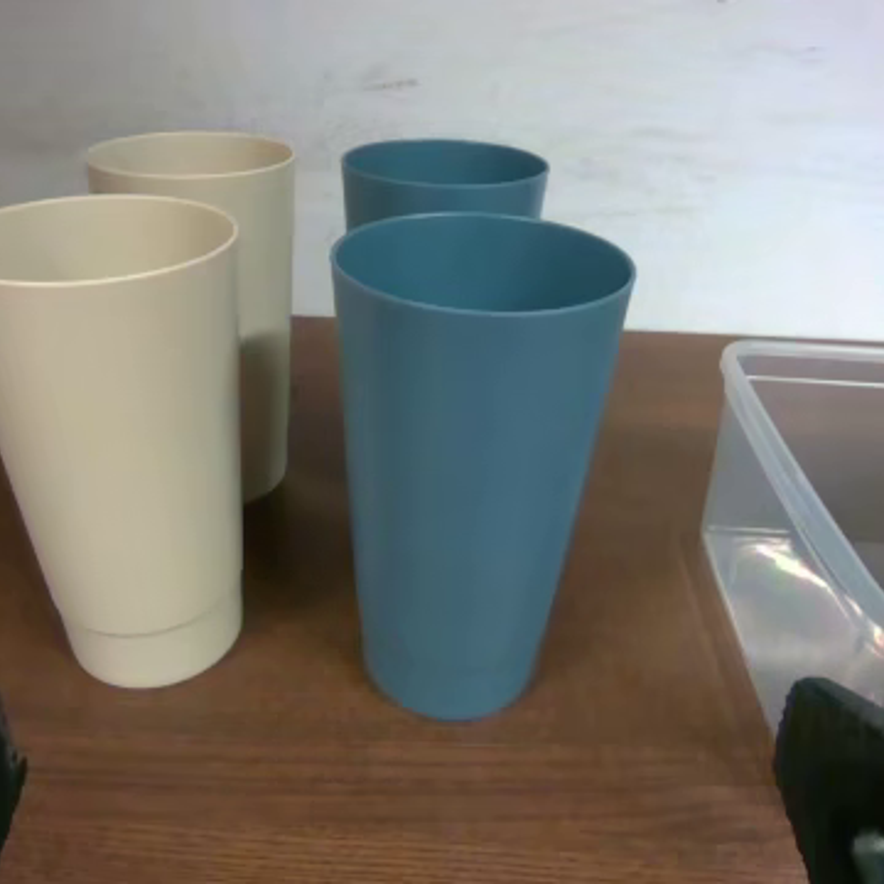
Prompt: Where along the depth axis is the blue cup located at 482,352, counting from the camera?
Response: 20.5 centimetres

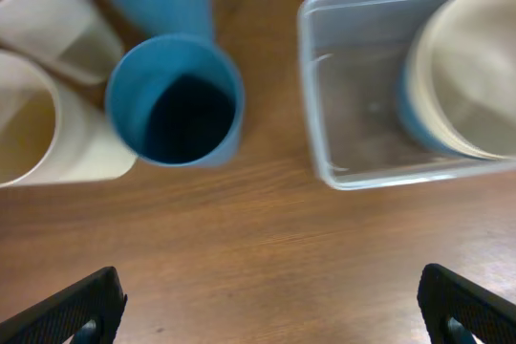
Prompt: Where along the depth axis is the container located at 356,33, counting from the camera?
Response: 36.4 centimetres

